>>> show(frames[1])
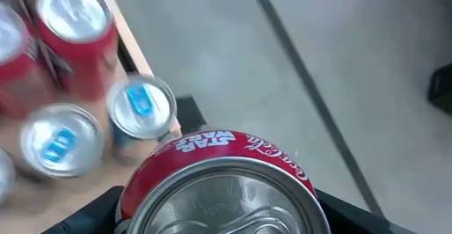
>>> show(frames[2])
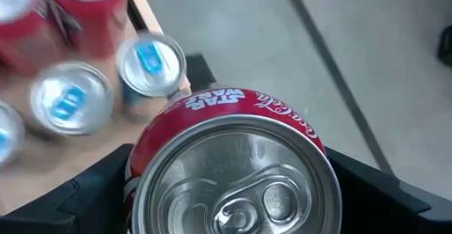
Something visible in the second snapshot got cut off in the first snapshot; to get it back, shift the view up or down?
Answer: down
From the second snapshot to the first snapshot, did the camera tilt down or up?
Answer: up
